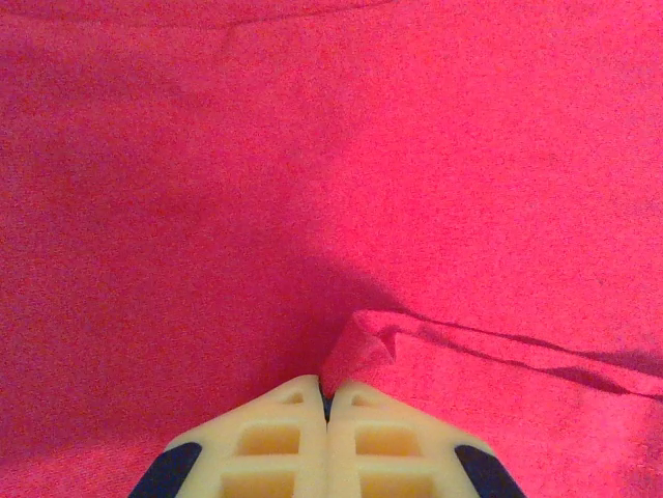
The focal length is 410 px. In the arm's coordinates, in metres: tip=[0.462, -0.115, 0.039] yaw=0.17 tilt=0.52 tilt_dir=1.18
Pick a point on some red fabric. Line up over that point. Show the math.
Red fabric: pixel (357, 348)
Spot straight below the gripper: (311, 379)
Error right in the image ≈ 0.011 m
Error up in the image ≈ 0.009 m
Image right, in the arm's axes = (cos(yaw), sin(yaw)) = (cos(0.17), sin(0.17)) = (0.986, 0.169)
Image up, in the arm's axes = (-sin(yaw), cos(yaw)) = (-0.169, 0.986)
Move = error right * image right + error up * image up = 0.011 * (0.986, 0.169) + 0.009 * (-0.169, 0.986) = (0.009, 0.011) m
New position = tip + move = (0.462, -0.115) + (0.009, 0.011) = (0.471, -0.104) m
Distance to move = sqrt(0.009^2 + 0.011^2) = 0.014 m
Lined up to begin with (within 0.02 m)? 0.014 < 0.02, so yes
